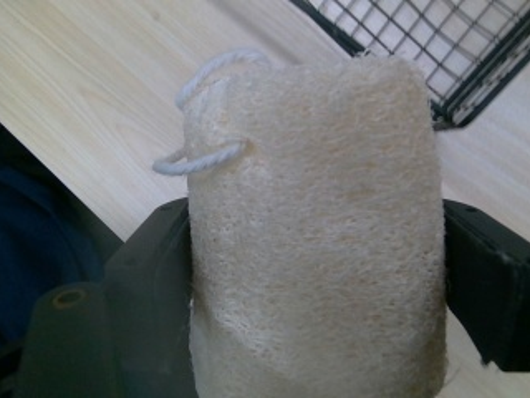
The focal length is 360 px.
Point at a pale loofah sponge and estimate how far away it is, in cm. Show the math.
Position in the image: (318, 314)
Edge pixels: (192, 234), (442, 226)
Span in pixels = sqrt((442 - 192)**2 + (234 - 226)**2) = 250 px
Actual span ~ 5.4 cm
Depth = focal length * actual span / span in pixels = 360 * 5.4 / 250 = 7.8 cm
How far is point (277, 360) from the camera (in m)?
0.075
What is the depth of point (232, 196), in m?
0.073
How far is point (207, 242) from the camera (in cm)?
7.8
